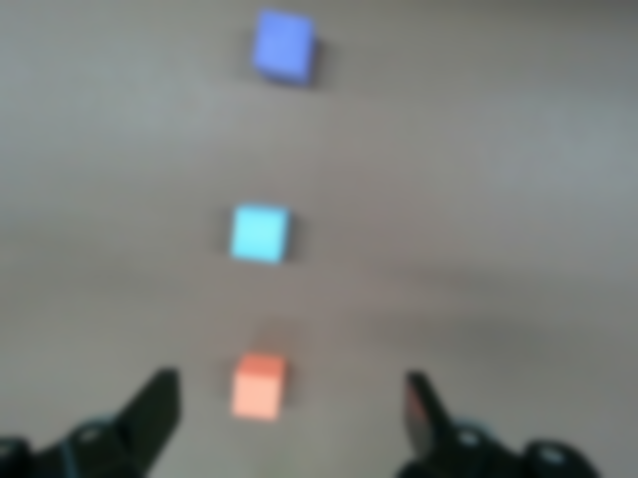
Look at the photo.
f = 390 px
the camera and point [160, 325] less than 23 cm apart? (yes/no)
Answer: no
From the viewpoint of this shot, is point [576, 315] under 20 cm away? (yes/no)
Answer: no
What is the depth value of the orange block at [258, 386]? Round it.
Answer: 52 cm
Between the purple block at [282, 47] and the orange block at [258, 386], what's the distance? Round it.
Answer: 43 cm
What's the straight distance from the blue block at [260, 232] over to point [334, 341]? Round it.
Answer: 21 cm
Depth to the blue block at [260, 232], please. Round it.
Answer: 46 cm
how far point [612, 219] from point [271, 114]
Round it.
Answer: 48 cm
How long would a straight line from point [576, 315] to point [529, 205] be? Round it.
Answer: 18 cm
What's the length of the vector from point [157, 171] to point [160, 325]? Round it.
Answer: 22 cm
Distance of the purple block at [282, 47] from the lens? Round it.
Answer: 44 cm
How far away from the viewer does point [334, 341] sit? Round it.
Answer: 56 cm
